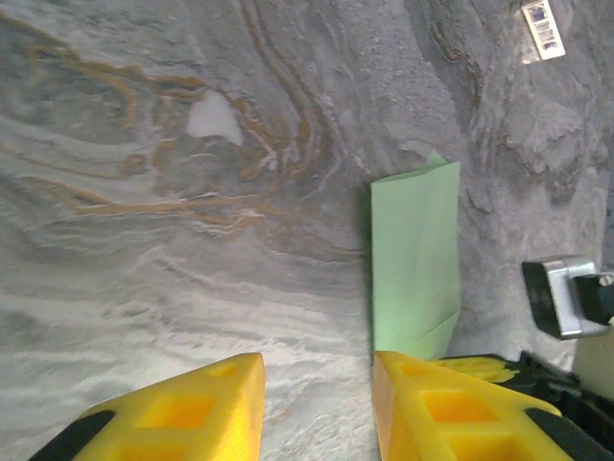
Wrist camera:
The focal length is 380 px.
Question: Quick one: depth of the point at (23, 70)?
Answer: around 3.9 in

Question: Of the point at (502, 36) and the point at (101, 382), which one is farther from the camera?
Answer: the point at (502, 36)

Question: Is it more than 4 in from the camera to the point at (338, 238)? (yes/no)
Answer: yes

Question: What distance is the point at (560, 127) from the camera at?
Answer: around 14.7 in

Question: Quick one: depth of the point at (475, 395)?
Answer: around 2.7 in

